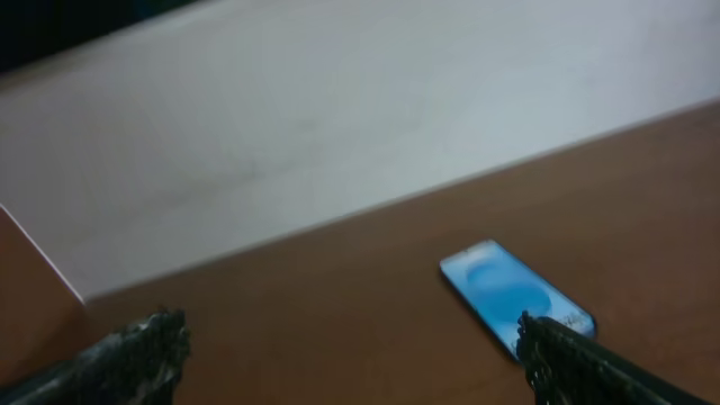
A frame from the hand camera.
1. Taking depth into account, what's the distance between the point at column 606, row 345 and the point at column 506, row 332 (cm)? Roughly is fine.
7 cm
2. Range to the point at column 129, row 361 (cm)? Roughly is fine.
7 cm
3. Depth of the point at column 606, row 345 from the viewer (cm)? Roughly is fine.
28 cm
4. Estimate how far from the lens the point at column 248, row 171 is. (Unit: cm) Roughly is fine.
61 cm
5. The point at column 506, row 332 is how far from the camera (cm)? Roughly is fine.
32 cm
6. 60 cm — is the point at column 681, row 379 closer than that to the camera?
yes
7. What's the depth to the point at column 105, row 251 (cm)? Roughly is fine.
66 cm
